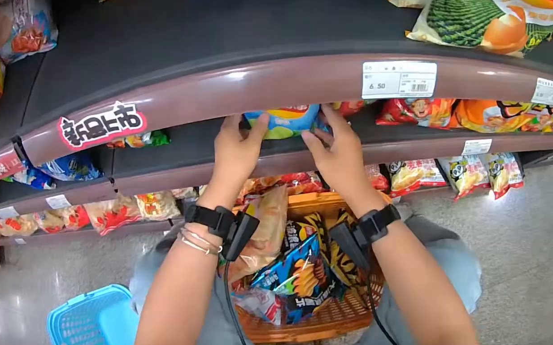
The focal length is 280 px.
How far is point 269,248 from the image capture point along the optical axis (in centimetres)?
46.4

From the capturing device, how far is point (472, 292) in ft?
0.989

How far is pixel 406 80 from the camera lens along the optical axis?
0.232 m

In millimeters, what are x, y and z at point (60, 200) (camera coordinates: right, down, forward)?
(-506, 51, 497)

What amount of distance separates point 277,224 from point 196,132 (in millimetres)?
224

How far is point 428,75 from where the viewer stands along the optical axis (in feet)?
0.750

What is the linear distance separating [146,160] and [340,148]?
1.208 ft

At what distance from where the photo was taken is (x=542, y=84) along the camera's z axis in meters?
0.216

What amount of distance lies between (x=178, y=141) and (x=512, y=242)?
1145 mm

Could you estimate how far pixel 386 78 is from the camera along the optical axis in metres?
0.232

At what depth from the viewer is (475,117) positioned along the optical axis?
0.390m

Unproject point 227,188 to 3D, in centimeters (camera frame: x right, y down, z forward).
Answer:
(-6.0, 1.9, 33.5)

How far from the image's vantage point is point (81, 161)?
443mm

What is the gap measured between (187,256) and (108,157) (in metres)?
0.333

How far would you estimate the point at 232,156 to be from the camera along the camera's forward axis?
342mm

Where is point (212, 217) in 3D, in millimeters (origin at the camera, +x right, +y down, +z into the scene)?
(-77, 53, 323)

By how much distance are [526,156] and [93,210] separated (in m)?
1.350
